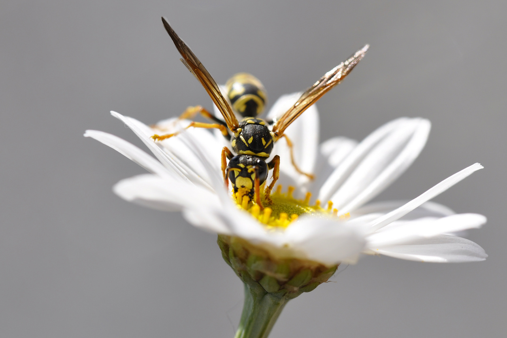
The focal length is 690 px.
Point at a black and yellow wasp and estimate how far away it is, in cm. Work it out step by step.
Location: (251, 125)
Endpoints: (152, 136), (340, 81)
Size in the image = sqrt((340 - 152)^2 + (136 - 81)^2) = 196 px
Actual size: about 2.1 cm
Depth = focal length * actual size / size in the image = 690 * 2.1 / 196 = 7.4 cm
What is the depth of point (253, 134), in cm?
7.1
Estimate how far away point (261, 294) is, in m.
0.059
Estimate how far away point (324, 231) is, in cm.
4.8
